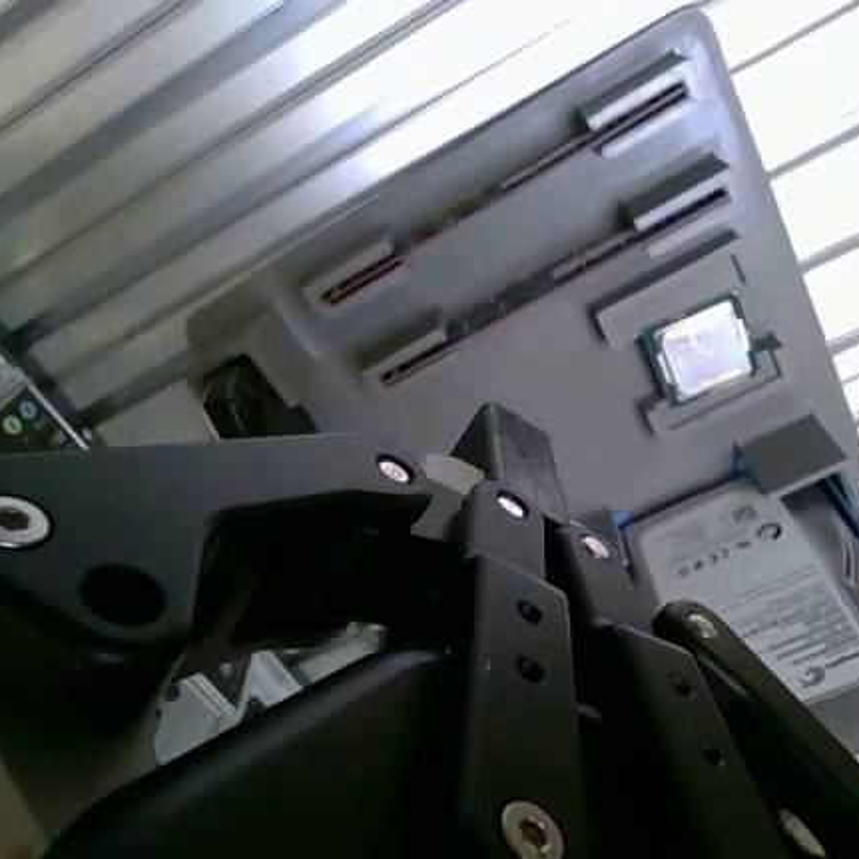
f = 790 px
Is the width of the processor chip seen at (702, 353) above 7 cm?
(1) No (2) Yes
(1)
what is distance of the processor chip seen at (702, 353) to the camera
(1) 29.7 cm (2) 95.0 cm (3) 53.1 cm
(1)
